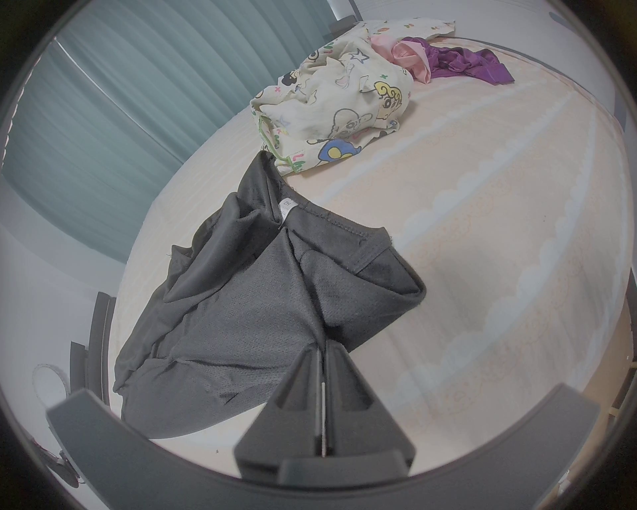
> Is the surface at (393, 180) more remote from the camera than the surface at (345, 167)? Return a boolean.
False
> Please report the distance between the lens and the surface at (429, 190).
0.112 m
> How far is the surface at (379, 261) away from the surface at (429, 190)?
0.070 m
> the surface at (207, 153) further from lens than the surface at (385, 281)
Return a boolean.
True
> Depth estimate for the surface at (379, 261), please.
0.106 m
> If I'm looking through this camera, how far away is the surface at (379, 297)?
0.091 m
